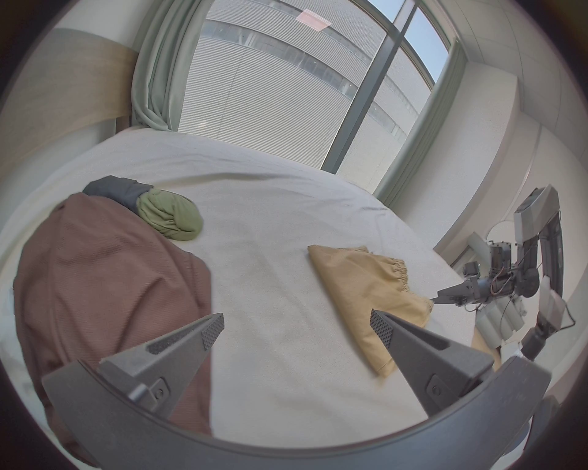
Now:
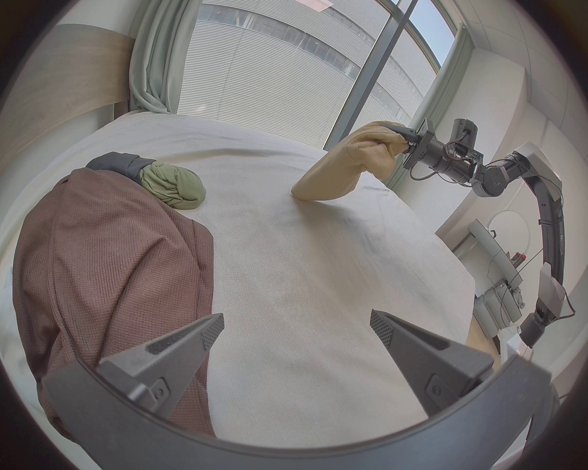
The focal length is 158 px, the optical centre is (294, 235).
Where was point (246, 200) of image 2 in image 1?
[244, 229]
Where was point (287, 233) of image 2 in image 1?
[285, 265]
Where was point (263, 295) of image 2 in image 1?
[261, 333]
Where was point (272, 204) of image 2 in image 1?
[270, 233]
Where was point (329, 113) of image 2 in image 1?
[326, 133]
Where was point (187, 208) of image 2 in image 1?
[184, 239]
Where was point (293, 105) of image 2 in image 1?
[291, 125]
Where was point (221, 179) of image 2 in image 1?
[220, 206]
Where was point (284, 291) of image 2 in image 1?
[282, 327]
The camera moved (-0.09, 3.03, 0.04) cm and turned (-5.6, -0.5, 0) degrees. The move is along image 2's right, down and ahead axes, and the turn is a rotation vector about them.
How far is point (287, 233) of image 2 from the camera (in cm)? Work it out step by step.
In image 1: (285, 265)
Lens distortion: small
Without the rotation = (285, 265) rotated by (5.6, 0.5, 0) degrees = (286, 249)
Shift in y = 249 − 233 = 16 px
Pixels from centre = 249 − 235 = 14 px
Depth = (focal length × move down − pixels from centre × move ahead) / shift = (158 × 3.03 − 14 × 0.04) / 16 = (478.74 − 0.56) / 16 = 478.18 / 16 = 29.9 cm
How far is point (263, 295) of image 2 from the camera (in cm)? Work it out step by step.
In image 1: (261, 333)
Lens distortion: too large to triangulate
Estimated depth ≈ 19.3 cm
